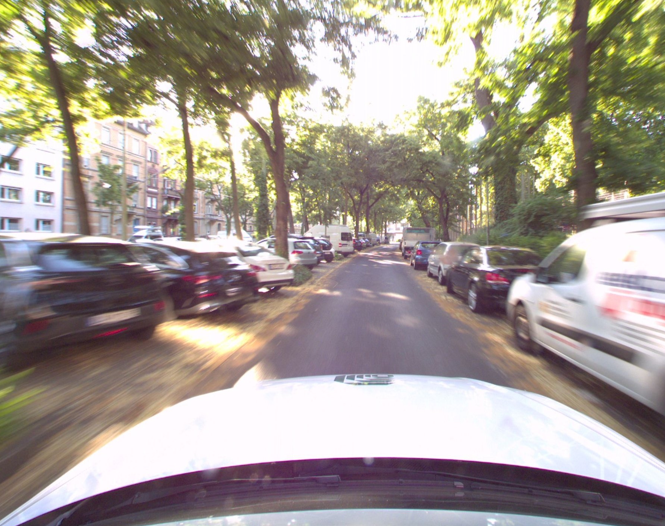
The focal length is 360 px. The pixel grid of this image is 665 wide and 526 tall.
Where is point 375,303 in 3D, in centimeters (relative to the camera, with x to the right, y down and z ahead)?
(107, 94, 871)

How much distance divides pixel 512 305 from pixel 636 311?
101 inches

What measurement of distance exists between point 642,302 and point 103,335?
565 centimetres

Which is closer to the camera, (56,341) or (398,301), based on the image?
(56,341)

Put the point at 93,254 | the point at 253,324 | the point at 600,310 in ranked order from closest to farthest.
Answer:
1. the point at 600,310
2. the point at 93,254
3. the point at 253,324

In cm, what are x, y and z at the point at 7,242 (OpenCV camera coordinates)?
(-399, -27, 481)

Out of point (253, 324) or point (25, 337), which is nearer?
point (25, 337)

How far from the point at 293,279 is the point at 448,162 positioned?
25.4 metres

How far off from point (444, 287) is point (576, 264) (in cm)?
790

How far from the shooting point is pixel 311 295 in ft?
33.6

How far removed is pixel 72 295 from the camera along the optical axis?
4.47m

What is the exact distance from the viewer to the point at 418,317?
703cm

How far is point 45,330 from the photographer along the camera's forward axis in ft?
14.3

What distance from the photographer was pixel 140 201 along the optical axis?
52.1 metres

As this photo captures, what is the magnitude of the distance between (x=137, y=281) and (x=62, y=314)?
864 millimetres

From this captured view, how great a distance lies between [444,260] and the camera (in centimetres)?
1181

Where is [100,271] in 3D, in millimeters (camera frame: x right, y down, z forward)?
(-2831, 82, 4729)

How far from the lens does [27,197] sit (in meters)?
36.7

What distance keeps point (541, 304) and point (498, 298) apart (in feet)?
8.37

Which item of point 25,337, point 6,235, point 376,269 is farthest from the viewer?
point 376,269

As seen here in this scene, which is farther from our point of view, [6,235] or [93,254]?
[6,235]

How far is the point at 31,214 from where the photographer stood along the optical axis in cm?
3728

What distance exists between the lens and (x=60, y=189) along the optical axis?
132ft
